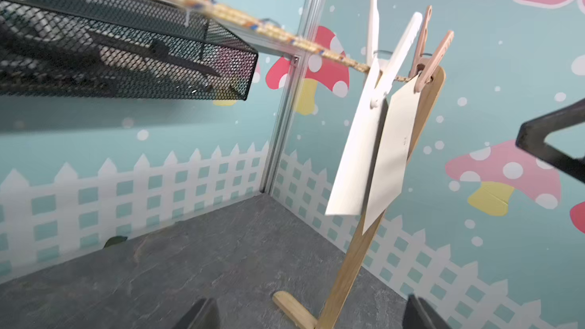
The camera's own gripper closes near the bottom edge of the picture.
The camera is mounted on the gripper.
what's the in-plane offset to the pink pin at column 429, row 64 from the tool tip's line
Right by 0.119 m, up by 0.051 m.
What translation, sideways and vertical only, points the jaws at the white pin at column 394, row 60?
Right by 0.060 m, up by 0.064 m.
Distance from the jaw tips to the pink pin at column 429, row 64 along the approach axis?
0.214 m.
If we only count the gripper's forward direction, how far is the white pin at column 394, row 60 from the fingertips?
0.137 m.
